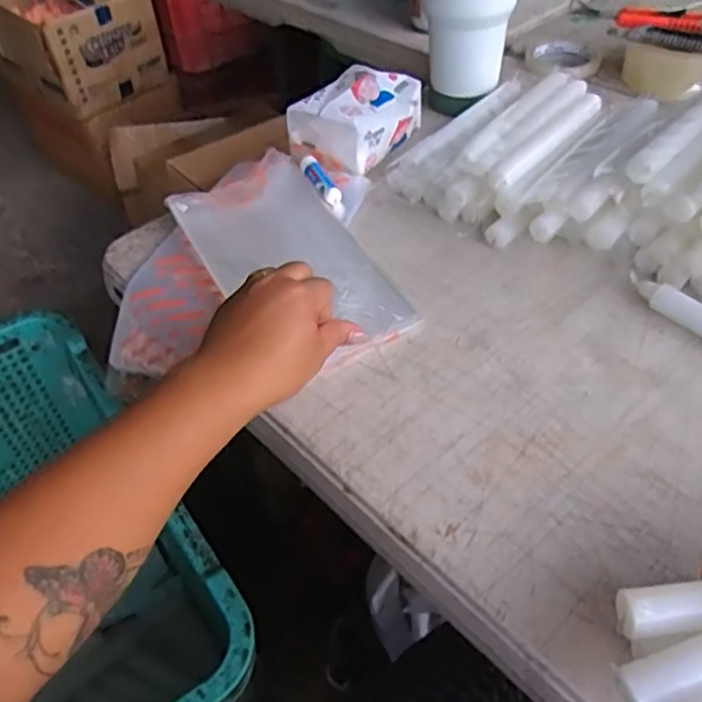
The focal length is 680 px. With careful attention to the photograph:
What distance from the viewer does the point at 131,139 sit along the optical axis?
146.7 centimetres

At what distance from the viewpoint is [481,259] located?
23.17 inches

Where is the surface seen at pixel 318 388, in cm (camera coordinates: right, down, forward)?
(-2.3, 2.7, 49.6)

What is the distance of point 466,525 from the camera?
0.415 m

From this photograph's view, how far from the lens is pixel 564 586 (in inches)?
15.09

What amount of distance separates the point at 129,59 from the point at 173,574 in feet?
4.894

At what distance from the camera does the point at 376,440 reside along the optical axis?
1.513ft

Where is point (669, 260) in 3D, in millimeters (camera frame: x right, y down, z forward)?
(255, -72, 540)

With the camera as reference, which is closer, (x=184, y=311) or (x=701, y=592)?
(x=701, y=592)

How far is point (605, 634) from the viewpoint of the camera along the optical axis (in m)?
0.364

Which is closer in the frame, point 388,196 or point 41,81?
point 388,196

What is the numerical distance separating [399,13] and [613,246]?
2.153ft

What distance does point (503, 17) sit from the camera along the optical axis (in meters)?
0.718

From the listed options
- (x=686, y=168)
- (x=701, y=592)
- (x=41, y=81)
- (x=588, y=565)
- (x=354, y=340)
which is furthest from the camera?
(x=41, y=81)

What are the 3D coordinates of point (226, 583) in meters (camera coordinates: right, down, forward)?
(-0.102, 0.190, 0.554)

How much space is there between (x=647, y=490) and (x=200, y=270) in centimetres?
39.0

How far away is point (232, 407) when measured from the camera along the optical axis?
394 mm

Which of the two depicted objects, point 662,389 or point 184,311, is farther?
point 184,311

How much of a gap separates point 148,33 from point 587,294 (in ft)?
5.534

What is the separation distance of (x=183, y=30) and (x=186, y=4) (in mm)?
75

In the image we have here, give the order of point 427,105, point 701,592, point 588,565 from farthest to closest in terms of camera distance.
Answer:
point 427,105 → point 588,565 → point 701,592

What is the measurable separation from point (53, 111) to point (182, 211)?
5.026 ft

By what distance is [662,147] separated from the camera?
1.800 feet
